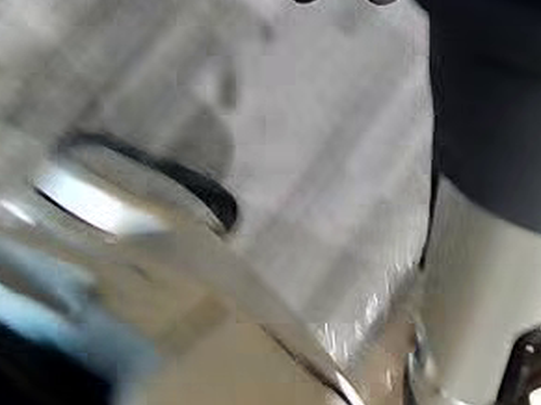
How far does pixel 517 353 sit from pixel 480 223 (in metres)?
0.02

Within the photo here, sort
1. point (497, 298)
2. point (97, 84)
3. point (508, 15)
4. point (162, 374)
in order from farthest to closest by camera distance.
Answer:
point (97, 84)
point (162, 374)
point (497, 298)
point (508, 15)

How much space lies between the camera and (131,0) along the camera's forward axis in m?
0.56

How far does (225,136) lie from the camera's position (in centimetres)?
57.2

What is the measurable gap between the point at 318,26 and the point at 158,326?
0.47 meters

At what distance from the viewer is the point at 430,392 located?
99 millimetres

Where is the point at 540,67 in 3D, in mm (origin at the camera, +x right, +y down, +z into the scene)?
(30, -15, 58)

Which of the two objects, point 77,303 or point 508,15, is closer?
point 508,15

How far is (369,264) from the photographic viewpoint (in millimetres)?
603

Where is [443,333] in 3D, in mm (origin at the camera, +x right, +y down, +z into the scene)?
(29, 22, 92)

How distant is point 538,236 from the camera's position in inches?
2.81

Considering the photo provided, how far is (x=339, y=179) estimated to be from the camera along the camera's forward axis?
1.942ft

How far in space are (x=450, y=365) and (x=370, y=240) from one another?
0.52 metres

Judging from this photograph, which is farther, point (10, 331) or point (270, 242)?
point (270, 242)

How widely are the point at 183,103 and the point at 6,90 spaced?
0.500ft

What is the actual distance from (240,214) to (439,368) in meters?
0.48

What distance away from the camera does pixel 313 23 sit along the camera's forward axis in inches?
22.68

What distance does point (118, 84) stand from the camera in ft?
1.84

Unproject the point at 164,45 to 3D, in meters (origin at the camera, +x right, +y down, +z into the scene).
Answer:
(-0.103, -0.156, 0.564)

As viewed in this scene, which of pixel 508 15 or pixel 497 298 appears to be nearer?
pixel 508 15

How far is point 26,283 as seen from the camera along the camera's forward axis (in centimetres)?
17.0

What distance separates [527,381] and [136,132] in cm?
51.2

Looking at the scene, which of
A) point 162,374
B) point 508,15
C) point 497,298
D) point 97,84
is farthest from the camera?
point 97,84
